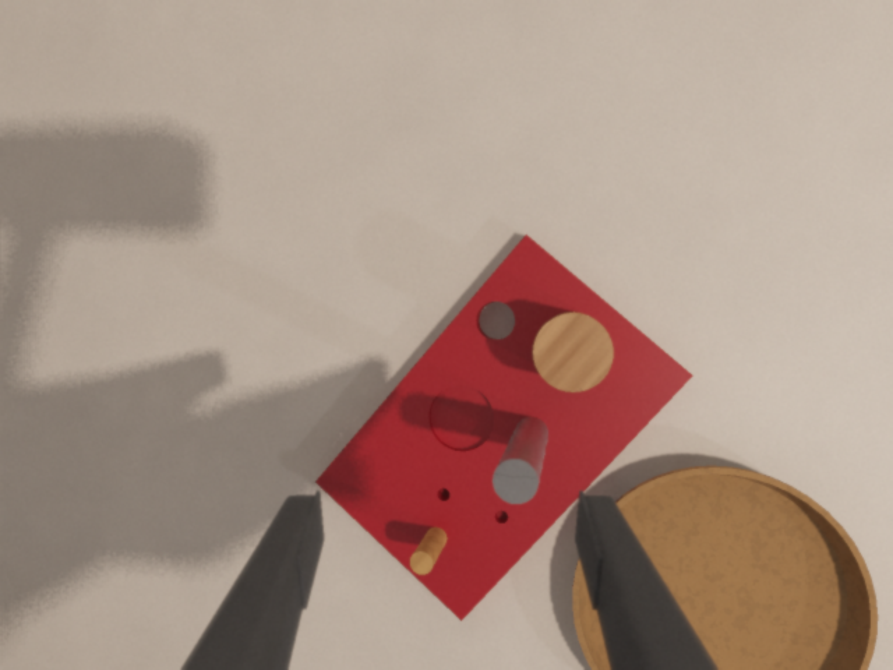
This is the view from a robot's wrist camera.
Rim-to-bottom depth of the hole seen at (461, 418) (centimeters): 0.3
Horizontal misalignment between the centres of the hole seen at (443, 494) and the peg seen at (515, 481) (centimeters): 4.0
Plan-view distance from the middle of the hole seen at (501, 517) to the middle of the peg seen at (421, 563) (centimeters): 2.6
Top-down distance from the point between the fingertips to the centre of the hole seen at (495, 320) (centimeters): 3.5
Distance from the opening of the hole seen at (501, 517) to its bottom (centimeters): 0.5
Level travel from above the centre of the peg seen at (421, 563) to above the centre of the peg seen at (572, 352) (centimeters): 8.7
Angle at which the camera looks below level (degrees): 79
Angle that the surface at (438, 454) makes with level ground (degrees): 1
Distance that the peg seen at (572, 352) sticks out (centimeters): 3.1
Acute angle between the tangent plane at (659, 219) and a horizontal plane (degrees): 0
